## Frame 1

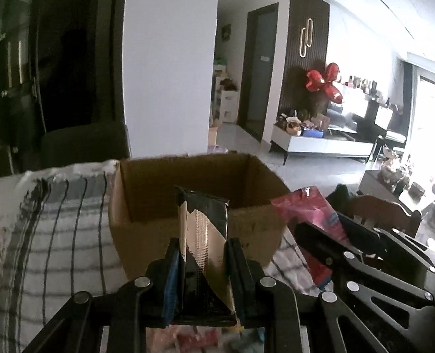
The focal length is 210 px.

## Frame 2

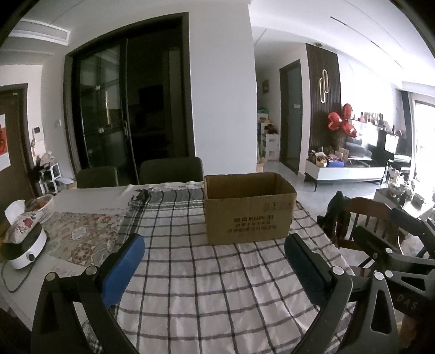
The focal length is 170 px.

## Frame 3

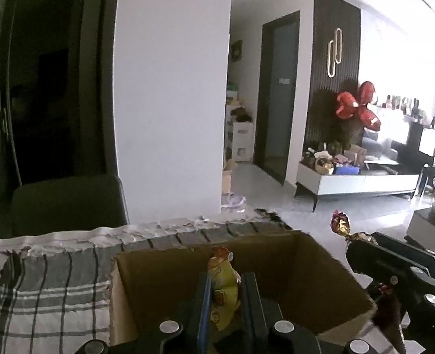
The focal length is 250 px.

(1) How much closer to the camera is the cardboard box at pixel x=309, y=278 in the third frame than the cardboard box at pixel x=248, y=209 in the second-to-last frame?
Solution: 11.6 cm
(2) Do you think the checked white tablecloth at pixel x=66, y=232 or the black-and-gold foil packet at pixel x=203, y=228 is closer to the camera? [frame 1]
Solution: the black-and-gold foil packet
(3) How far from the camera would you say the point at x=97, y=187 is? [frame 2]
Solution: 86.2 cm
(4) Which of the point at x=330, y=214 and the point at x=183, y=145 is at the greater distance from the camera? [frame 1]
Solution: the point at x=183, y=145
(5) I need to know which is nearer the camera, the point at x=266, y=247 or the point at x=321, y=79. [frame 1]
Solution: the point at x=266, y=247
